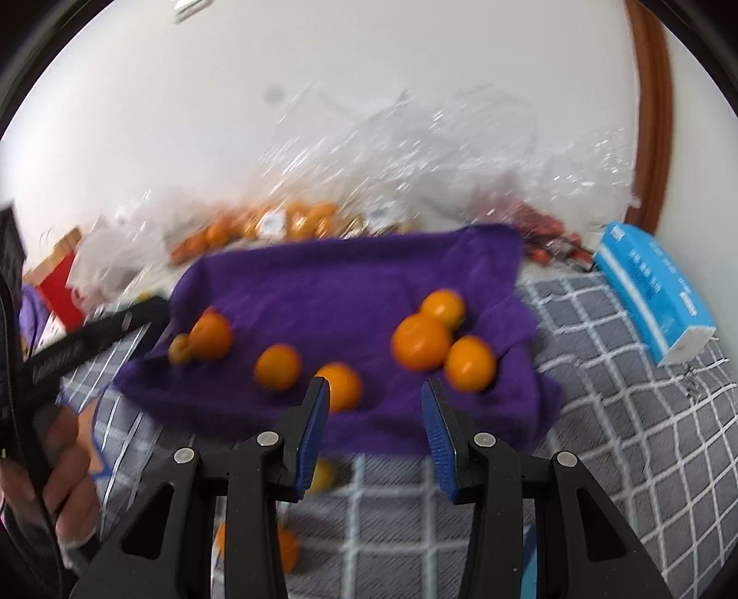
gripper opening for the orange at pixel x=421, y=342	3.9 centimetres.
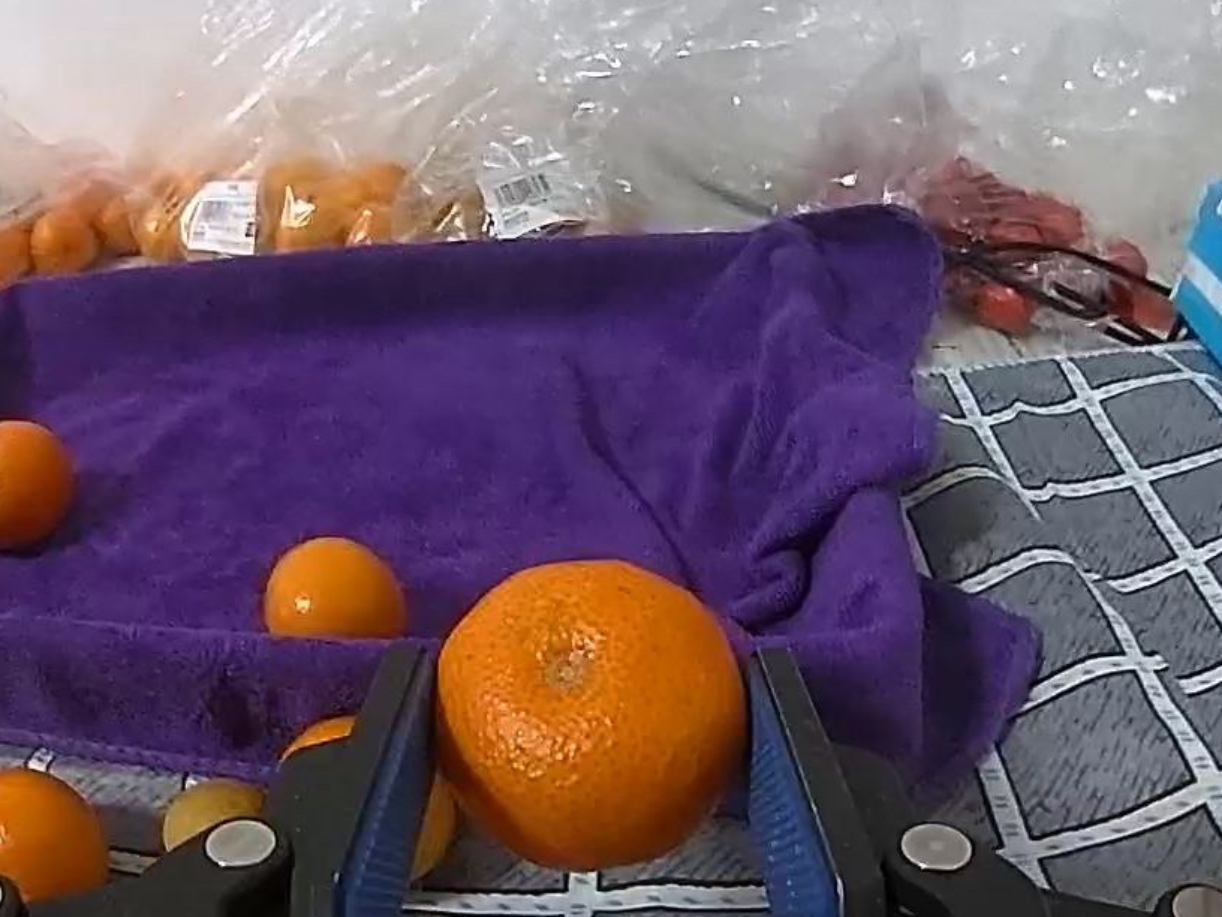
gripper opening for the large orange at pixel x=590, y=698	3.6 centimetres.
